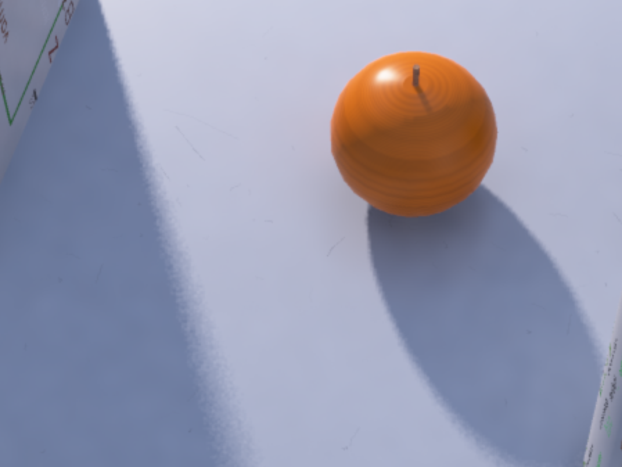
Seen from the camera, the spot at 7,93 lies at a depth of 70.8 cm.
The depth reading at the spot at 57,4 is 75.0 cm.
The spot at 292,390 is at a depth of 66.3 cm.
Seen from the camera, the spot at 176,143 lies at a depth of 73.2 cm.
